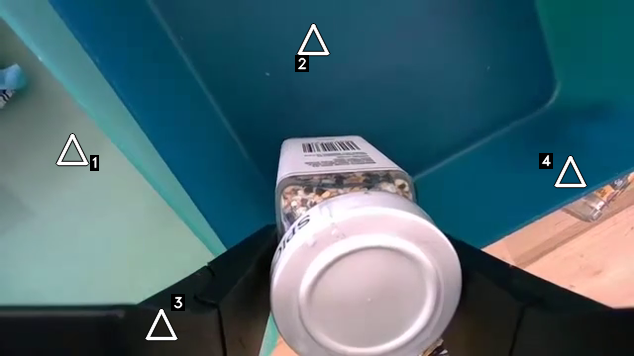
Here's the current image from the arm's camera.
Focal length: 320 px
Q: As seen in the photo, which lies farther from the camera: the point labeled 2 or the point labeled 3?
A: the point labeled 2
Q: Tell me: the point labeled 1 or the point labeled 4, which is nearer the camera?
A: the point labeled 4
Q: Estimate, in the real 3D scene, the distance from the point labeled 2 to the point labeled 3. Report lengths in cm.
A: about 14.6 cm
